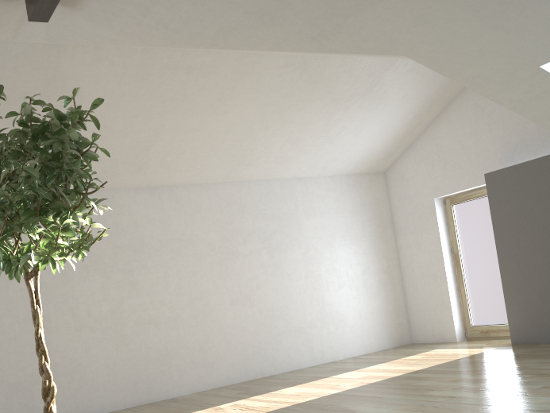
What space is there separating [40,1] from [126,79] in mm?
2101

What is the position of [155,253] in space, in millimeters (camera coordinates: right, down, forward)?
(-1557, 618, 9193)

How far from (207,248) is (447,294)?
11.9ft

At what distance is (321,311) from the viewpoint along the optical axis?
1033 centimetres

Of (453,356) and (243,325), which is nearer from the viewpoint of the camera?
(453,356)

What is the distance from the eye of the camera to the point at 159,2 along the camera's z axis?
5432 millimetres

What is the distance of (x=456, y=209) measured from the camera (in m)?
10.4

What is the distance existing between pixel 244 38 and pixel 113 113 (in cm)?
258

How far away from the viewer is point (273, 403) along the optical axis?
715cm

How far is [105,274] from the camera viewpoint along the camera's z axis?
8799 millimetres

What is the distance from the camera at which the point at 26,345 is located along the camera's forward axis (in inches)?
321

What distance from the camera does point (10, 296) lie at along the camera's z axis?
322 inches

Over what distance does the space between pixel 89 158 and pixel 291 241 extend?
7.86 metres

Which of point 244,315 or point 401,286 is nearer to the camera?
point 244,315

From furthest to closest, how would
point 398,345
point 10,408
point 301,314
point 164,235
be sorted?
point 398,345 > point 301,314 > point 164,235 > point 10,408

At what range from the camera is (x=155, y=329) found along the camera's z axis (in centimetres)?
898

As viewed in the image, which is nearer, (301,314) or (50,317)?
(50,317)

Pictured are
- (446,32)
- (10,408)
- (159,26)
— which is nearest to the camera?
(446,32)

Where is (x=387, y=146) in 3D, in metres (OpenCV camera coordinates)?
(1.68, -0.88, 10.66)

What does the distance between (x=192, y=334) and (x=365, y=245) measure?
3.23 metres

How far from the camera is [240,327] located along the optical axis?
9602 millimetres

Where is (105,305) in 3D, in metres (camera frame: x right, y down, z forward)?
(-2.12, 1.23, 8.72)

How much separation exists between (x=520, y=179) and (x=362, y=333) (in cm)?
336
